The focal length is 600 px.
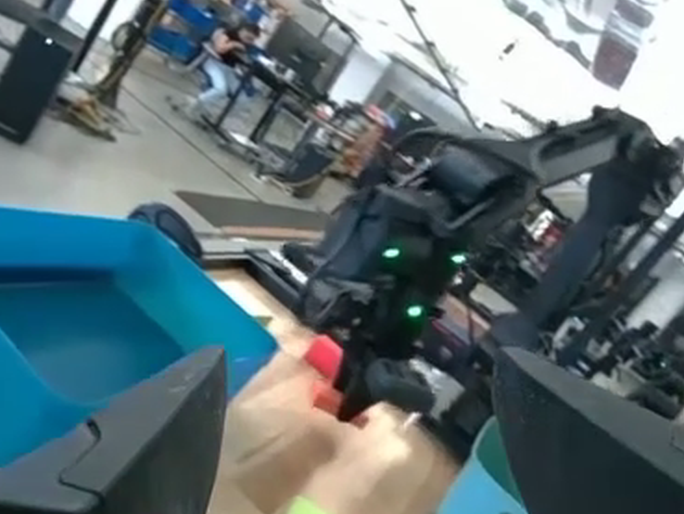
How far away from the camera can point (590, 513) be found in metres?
0.078

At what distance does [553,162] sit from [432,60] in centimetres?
435.7

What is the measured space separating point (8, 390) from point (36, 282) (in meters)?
0.205

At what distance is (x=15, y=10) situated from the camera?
11.022ft

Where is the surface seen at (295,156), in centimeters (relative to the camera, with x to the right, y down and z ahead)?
(-41.1, -87.0, 525.7)

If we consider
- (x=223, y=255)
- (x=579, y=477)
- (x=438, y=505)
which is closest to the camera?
(x=579, y=477)

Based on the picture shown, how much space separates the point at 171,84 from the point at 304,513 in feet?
18.751

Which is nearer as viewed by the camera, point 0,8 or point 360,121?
point 0,8

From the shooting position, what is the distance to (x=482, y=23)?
4.422m

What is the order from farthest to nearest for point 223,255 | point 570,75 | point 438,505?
point 570,75
point 223,255
point 438,505

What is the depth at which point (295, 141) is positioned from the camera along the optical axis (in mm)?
5381

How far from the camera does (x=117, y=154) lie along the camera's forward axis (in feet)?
13.208

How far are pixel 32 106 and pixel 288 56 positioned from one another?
224.5cm

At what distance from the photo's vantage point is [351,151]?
16.238 ft

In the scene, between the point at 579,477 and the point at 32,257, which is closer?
the point at 579,477

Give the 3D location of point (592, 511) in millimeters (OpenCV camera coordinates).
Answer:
(32, 33, 77)

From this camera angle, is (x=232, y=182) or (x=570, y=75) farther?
(x=232, y=182)

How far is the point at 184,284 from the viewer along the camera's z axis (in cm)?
55.1

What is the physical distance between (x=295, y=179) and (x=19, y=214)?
15.996ft

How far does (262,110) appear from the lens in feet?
17.924

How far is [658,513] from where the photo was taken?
0.065 metres

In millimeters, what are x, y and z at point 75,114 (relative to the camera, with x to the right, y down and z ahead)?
(-1839, -981, 4066)

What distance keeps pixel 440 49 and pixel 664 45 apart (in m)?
1.492
